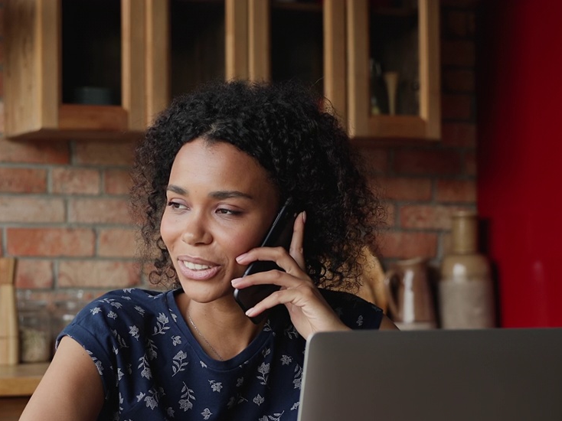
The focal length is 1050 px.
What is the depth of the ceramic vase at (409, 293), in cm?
309.2
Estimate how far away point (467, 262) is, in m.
3.141
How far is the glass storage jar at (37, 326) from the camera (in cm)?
283.2
